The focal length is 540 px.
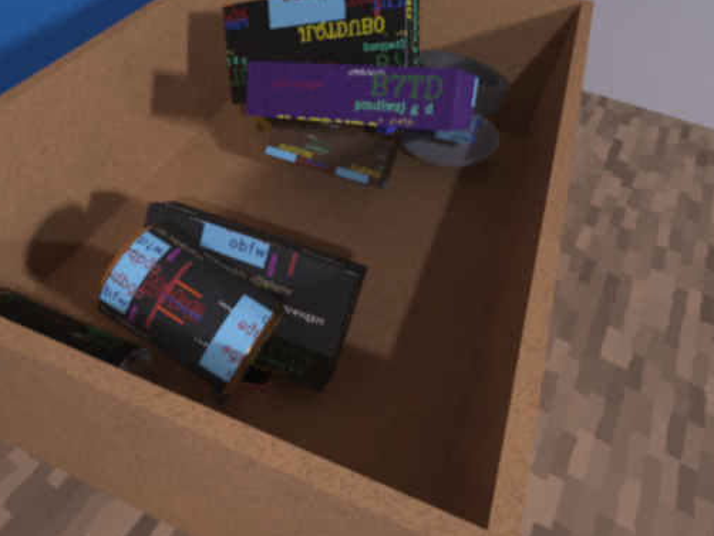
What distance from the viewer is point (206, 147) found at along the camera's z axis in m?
0.64

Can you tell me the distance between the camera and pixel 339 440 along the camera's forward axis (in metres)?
0.41

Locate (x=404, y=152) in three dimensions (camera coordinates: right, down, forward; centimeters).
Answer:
(5.5, -14.0, 67.3)

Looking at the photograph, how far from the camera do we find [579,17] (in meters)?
0.58

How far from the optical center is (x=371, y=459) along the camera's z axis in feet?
1.33

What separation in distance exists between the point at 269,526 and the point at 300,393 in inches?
6.27

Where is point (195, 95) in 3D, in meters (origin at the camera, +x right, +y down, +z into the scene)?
(-0.192, -0.203, 0.622)

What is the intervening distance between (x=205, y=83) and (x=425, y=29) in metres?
0.28

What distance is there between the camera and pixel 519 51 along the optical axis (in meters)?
0.66

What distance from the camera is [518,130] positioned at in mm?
725

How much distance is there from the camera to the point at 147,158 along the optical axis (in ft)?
1.86

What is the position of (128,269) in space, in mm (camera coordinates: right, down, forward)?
(-146, 1, 332)

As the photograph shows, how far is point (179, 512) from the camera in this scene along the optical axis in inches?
12.72

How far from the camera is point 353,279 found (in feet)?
1.28
